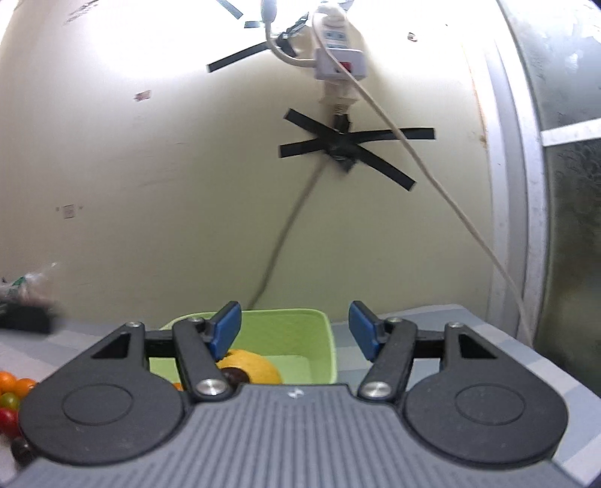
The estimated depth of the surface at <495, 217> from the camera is 37 cm.
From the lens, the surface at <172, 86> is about 37 cm away.
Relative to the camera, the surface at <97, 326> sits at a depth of 40 cm.
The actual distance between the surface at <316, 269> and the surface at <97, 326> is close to 41 cm.
